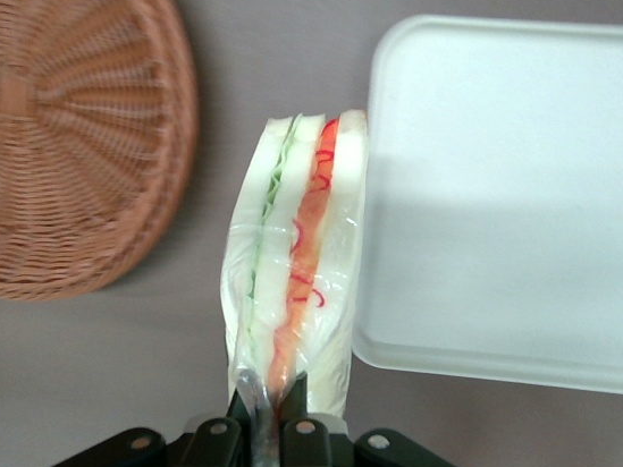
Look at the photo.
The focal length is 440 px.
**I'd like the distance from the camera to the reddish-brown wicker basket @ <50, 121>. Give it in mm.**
The reddish-brown wicker basket @ <50, 121> sits about 328mm away.

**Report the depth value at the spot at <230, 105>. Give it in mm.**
It's about 328mm away.

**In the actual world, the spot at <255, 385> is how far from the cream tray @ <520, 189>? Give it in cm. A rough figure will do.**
The distance is about 27cm.

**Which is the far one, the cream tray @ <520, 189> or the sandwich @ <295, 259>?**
I'd go with the cream tray.

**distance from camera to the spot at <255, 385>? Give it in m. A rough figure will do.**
0.14m from the camera.

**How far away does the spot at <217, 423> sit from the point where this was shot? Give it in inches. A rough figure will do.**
Maybe 5in.

